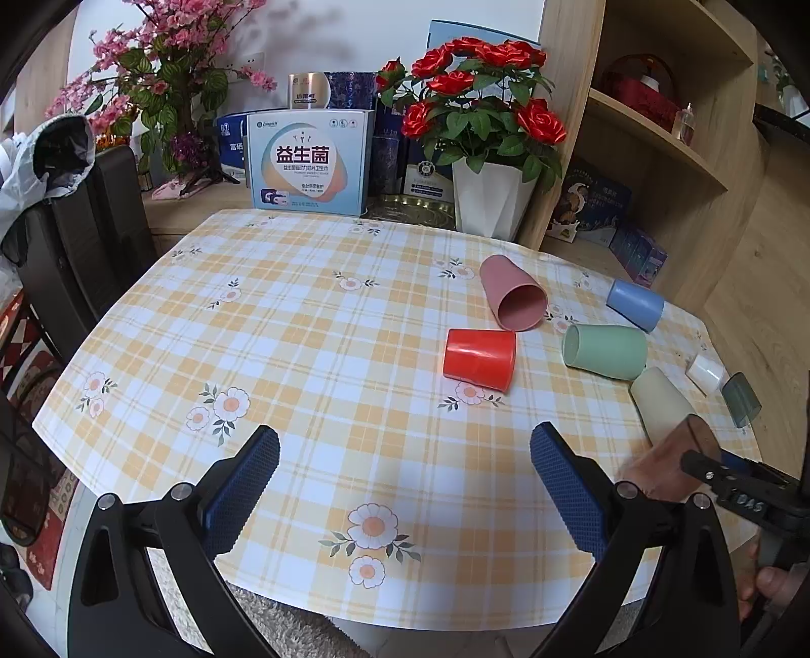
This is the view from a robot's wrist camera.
Prompt: As a shutter curtain closes across the frame starting from the right, which is hidden last, the red cup at (479, 357) or the green cup at (611, 350)?
a) the green cup
b) the red cup
Response: b

Prompt: Filling the blank in 'the green cup at (611, 350) is to the ___ of the red cup at (479, 357)', which word makes it true, right or left?
a) left
b) right
Response: b

